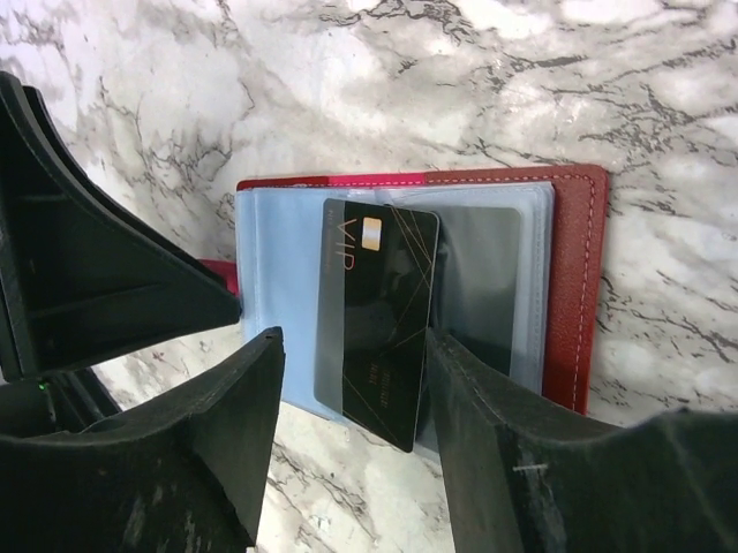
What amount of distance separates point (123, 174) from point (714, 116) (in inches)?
12.03

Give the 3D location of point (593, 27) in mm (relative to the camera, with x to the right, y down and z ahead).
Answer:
(60, -69, 122)

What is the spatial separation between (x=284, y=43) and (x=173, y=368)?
0.201 metres

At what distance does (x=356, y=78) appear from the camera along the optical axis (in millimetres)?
171

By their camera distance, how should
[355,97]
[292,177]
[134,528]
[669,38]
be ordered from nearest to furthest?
1. [134,528]
2. [669,38]
3. [355,97]
4. [292,177]

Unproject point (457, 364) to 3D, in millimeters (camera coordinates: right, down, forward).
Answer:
(20, 20, 108)

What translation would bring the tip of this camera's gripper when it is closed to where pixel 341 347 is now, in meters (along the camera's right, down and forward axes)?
(-0.006, 0.007, 0.027)

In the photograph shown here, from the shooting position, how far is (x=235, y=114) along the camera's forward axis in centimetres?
21.6

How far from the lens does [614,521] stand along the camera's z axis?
0.041 m

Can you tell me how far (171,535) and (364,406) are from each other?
0.352ft

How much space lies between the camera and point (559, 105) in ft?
0.424

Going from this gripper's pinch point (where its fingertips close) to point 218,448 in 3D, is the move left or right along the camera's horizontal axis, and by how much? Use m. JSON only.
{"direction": "left", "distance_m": 0.024}

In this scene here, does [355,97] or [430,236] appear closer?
[430,236]

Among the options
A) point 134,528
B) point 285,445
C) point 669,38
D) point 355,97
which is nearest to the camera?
point 134,528

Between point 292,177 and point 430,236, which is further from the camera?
point 292,177

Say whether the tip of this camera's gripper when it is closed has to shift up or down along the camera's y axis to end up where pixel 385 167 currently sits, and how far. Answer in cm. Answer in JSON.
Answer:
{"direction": "up", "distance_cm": 6.1}

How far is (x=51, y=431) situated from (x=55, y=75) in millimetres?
293

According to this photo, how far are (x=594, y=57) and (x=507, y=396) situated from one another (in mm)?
97

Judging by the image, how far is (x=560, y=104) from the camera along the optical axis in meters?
0.129

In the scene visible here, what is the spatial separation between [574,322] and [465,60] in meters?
0.089

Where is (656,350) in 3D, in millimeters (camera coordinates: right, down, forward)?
(78, 19, 122)

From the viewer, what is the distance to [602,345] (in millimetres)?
131

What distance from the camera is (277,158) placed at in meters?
0.202

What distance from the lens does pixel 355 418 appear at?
0.177m

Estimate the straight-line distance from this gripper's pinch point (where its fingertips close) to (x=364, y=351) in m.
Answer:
0.021

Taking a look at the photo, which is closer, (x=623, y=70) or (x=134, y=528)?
(x=134, y=528)

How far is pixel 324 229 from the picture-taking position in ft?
0.575
